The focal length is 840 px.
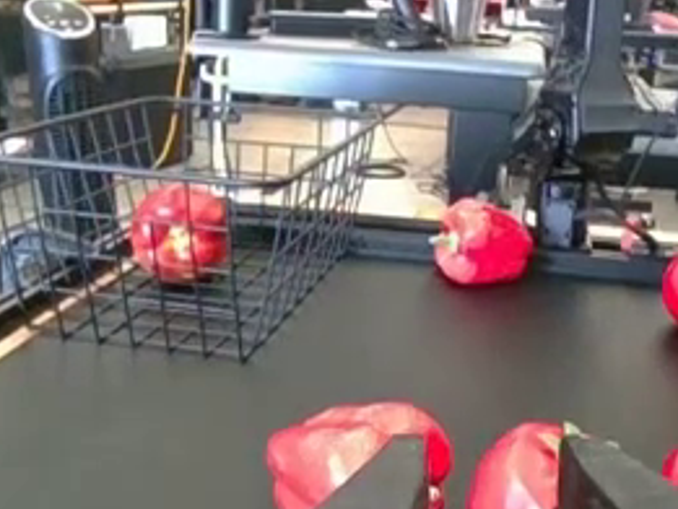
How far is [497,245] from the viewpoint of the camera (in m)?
0.68

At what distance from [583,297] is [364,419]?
361 mm

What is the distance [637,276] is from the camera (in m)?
0.71

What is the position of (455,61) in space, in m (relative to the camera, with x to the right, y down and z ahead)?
(0.148, -0.239, 1.058)

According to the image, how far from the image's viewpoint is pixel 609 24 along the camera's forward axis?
0.67 metres

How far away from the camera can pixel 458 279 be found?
694 millimetres

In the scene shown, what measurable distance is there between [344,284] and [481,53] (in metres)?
0.53

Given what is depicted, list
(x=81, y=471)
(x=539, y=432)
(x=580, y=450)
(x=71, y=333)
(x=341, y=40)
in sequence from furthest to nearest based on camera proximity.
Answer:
(x=341, y=40), (x=71, y=333), (x=81, y=471), (x=539, y=432), (x=580, y=450)

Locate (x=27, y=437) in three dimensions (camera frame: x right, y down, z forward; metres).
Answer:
(-0.164, 0.098, 0.456)

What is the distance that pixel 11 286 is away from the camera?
60.8 cm

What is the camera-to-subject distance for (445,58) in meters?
1.07

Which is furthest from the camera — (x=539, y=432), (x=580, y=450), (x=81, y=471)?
(x=81, y=471)

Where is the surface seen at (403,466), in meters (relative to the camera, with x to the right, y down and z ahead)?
(0.007, 0.024, 0.092)

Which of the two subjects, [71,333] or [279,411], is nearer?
[279,411]

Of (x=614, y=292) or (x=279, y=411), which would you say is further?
(x=614, y=292)

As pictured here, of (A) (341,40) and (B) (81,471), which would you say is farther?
(A) (341,40)

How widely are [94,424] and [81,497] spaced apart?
0.230 feet

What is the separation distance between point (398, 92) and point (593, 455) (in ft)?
3.32

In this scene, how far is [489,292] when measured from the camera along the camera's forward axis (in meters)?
0.68

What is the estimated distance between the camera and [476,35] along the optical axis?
1.19 meters

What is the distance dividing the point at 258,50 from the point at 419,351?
2.255 ft

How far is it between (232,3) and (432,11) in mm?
285

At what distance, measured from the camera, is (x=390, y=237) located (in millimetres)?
773
